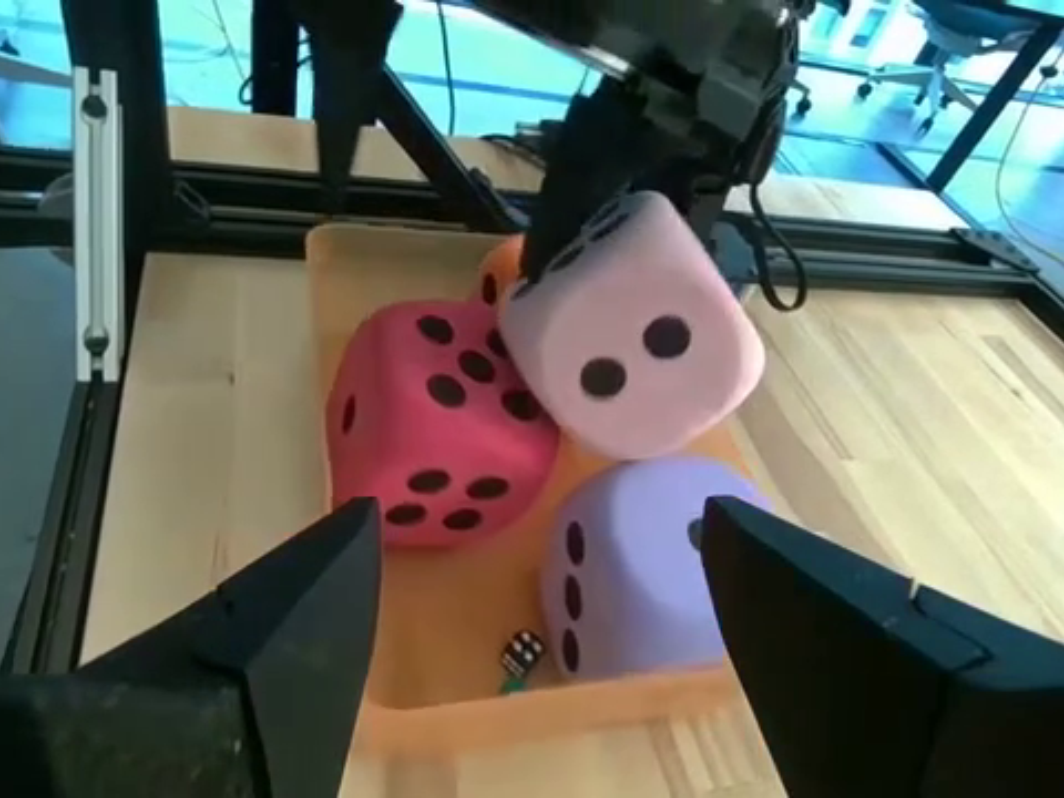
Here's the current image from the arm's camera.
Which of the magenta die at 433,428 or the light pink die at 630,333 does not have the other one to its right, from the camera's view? the light pink die
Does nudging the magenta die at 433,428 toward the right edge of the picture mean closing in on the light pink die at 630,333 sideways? yes
